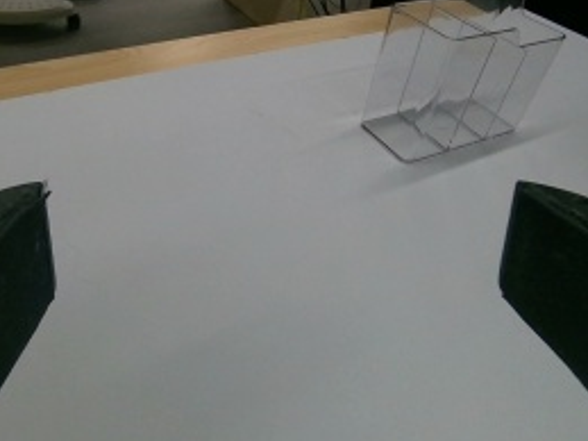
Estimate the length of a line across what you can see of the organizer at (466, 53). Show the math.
True size ≈ 13.4 cm
Opposite edges: (370, 87), (550, 61)
Apparent size = √((550 - 370)² + (87 - 61)²) = 182 px
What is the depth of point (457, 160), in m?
0.378
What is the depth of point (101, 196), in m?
0.326
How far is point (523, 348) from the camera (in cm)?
25.4
